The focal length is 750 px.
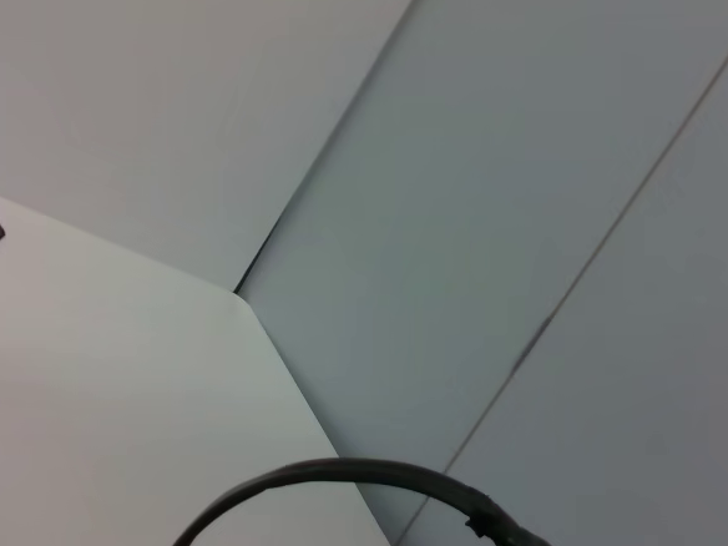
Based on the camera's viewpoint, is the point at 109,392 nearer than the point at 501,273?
Yes

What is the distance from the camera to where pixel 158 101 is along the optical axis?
28.54 inches

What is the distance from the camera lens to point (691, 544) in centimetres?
40.4

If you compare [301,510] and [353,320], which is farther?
[353,320]

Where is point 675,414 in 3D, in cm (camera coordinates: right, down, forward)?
(17.9, 8.2, 43.6)

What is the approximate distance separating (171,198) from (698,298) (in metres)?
0.522

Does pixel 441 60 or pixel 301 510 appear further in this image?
pixel 441 60

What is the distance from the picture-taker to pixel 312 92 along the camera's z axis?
2.554 ft

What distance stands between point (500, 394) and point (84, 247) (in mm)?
424

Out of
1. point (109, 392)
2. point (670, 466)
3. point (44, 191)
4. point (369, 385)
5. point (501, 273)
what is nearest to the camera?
point (670, 466)

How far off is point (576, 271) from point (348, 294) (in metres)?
0.249

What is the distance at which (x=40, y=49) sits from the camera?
66.5 cm

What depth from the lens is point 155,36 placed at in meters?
0.695

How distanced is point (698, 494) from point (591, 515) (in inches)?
2.69

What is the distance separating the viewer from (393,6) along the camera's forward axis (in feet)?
2.519

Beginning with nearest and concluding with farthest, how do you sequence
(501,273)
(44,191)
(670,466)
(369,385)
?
(670,466) < (501,273) < (369,385) < (44,191)

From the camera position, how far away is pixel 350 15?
2.478 feet

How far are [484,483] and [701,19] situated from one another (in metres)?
0.349

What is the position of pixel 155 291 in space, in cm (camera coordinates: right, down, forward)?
(-20.1, 1.7, 73.1)

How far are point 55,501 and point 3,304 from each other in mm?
202

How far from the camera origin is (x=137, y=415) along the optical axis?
0.515 metres

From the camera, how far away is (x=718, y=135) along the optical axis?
0.476 meters

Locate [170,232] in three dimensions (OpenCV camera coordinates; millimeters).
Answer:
(-203, -42, 796)
